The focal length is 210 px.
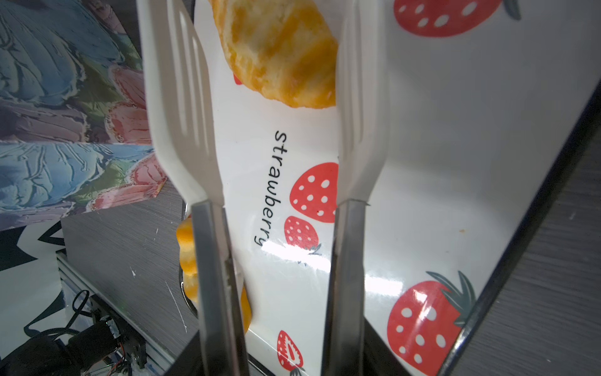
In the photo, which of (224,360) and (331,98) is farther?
(331,98)

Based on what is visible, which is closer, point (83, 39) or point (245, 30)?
point (245, 30)

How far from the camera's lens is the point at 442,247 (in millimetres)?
138

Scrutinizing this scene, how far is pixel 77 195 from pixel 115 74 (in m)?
0.119

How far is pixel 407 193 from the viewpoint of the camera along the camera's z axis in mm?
143

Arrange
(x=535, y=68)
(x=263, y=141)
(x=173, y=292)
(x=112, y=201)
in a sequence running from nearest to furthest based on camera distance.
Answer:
1. (x=535, y=68)
2. (x=263, y=141)
3. (x=112, y=201)
4. (x=173, y=292)

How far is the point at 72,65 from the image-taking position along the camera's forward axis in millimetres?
182

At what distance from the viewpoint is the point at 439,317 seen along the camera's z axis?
0.143m

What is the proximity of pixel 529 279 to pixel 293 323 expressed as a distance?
17.8cm

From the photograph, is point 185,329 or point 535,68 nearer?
point 535,68

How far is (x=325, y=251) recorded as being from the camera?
179mm

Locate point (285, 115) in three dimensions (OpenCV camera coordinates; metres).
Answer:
(-0.001, -0.058, 0.175)

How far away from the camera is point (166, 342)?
1.167ft

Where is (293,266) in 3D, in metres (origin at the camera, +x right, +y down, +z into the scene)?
(0.006, 0.067, 0.198)

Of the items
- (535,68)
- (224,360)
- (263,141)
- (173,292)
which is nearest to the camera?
(224,360)

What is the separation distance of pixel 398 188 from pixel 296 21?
117 mm

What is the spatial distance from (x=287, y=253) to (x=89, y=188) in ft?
0.660

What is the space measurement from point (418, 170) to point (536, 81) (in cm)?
6.4

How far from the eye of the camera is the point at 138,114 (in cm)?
21.1

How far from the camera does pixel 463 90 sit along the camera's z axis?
0.121 m

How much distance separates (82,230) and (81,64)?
0.410 m

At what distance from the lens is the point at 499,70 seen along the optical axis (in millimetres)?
112

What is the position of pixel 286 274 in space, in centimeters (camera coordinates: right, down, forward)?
(0.0, 7.7, 20.4)
